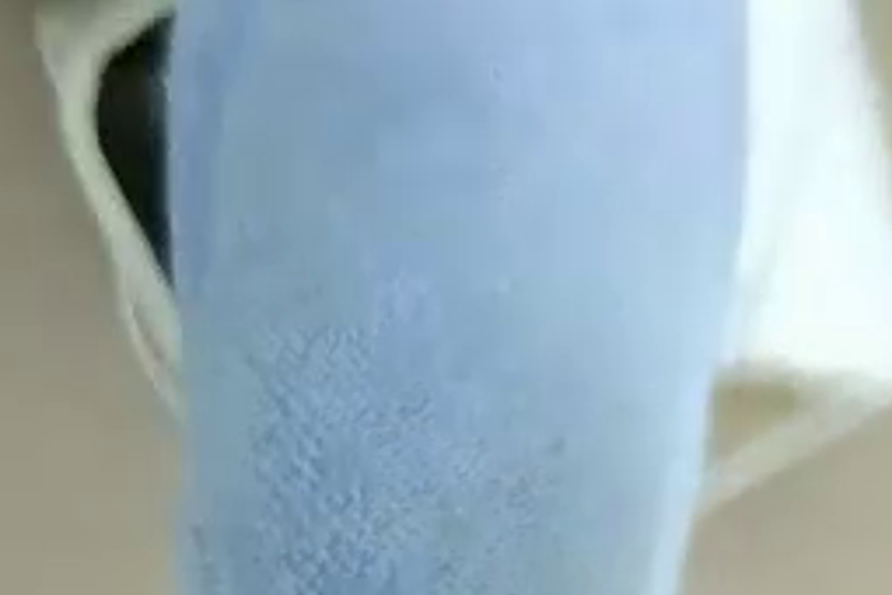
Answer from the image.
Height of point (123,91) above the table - 0.128 meters
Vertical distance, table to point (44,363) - 0.000 meters
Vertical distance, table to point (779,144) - 0.135 meters
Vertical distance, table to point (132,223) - 0.134 meters
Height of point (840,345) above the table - 0.140 meters
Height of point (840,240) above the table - 0.140 meters
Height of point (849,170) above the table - 0.138 meters
